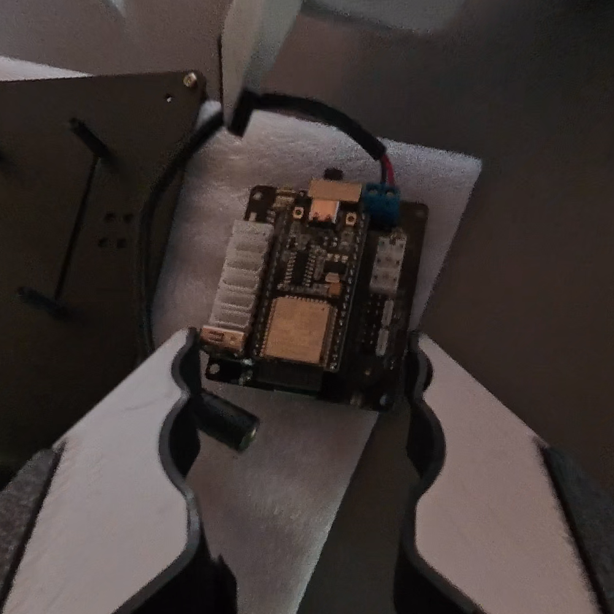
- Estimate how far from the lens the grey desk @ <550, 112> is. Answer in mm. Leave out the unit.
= 173
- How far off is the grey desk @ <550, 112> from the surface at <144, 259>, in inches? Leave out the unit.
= 5.6
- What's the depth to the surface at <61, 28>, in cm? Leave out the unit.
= 25.3
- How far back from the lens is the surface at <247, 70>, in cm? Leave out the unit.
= 15.5
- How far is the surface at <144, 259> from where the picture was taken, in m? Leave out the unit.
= 0.174
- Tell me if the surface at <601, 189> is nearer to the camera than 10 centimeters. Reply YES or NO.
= NO
